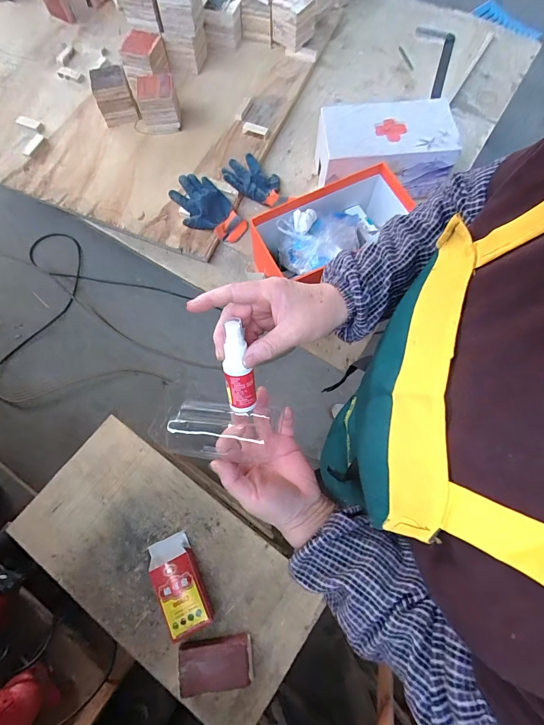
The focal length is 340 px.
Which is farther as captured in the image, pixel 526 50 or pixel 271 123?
pixel 526 50

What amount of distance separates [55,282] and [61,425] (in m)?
0.630

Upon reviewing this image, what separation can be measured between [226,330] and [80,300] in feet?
4.441

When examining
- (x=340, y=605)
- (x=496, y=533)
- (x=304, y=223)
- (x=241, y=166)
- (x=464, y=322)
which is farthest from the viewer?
(x=241, y=166)

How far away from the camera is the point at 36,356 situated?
133.1 centimetres

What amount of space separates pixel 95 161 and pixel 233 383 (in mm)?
906

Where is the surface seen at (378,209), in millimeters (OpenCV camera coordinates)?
(245, -352, 776)

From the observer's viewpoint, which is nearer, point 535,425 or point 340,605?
point 535,425

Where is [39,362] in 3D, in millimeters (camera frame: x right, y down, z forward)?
(-911, -1, 1326)

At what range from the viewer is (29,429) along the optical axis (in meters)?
1.300

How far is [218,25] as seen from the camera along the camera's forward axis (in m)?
1.093

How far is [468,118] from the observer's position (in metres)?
1.077

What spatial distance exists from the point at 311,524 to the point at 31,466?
1.340 metres

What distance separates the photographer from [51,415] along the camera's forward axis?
1323 millimetres

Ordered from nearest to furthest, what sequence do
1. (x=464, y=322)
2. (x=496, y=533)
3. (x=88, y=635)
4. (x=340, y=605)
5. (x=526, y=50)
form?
1. (x=496, y=533)
2. (x=464, y=322)
3. (x=340, y=605)
4. (x=88, y=635)
5. (x=526, y=50)

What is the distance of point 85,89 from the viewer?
101.7 centimetres

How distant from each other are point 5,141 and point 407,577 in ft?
4.281

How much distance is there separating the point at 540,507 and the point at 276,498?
22.5 centimetres

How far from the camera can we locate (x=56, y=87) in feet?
3.353

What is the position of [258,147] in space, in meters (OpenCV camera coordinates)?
(-0.037, -0.587, 0.924)

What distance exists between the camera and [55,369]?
4.371 ft

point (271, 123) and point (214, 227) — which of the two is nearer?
point (214, 227)

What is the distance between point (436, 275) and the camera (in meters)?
0.281
